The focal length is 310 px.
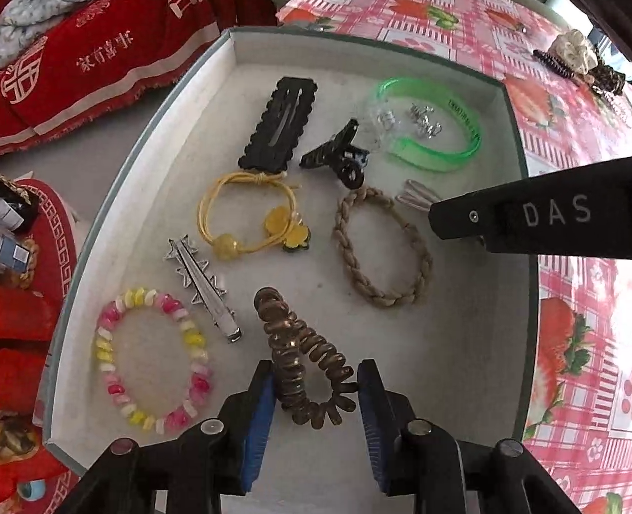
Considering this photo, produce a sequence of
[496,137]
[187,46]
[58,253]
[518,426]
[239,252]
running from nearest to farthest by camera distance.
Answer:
[518,426], [239,252], [496,137], [58,253], [187,46]

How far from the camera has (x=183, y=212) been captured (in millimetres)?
158

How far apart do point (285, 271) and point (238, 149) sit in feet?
0.276

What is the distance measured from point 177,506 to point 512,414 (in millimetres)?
130

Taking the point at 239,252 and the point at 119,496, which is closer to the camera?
the point at 119,496

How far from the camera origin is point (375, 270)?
14.6 cm

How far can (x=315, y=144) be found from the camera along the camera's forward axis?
173 millimetres

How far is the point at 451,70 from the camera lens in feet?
0.582

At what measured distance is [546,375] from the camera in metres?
0.133

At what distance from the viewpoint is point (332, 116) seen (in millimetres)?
182

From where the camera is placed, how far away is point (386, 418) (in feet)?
0.255

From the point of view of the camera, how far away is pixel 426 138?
0.177 meters

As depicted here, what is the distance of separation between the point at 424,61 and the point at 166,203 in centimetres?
19.6

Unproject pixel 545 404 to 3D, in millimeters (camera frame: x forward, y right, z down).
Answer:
(127, 135, 82)

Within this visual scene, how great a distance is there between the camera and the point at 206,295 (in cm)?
13.5

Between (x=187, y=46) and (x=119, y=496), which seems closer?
(x=119, y=496)

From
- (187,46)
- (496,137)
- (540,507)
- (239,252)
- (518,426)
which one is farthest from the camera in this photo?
(187,46)

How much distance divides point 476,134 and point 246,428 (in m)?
0.207

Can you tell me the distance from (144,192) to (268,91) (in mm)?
109

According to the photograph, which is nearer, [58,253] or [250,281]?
[250,281]

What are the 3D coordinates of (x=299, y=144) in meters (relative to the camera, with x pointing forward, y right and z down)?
(0.172, -0.010, -0.066)

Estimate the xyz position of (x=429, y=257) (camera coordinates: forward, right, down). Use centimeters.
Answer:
(14.4, 5.5, 0.0)

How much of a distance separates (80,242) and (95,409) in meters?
0.407
